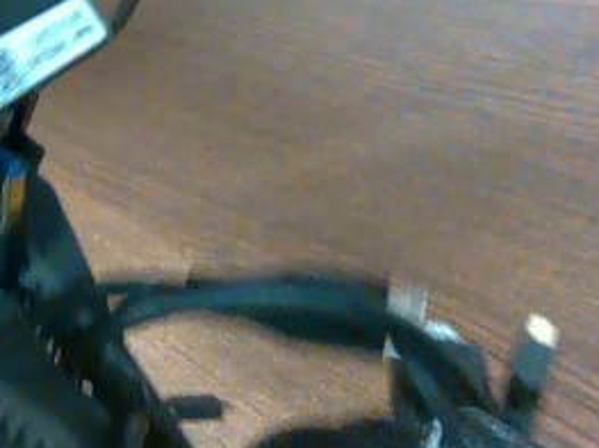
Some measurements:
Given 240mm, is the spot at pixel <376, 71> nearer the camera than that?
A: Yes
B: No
B

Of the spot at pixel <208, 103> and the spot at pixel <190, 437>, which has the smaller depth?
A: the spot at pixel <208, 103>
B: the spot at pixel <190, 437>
B

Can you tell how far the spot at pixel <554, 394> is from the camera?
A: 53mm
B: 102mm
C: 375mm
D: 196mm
C

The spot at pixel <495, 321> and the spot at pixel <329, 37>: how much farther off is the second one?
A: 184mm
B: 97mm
A

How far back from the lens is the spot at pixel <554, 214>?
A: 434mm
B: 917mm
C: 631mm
A

